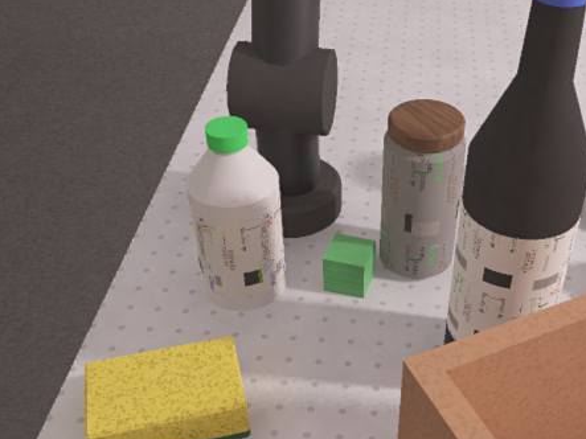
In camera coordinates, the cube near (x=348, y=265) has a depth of 608 millimeters.
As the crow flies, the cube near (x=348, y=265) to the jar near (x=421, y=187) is 88 millimeters.
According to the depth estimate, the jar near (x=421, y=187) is 575 millimeters from the camera.
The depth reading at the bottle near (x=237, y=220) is 564 millimeters.
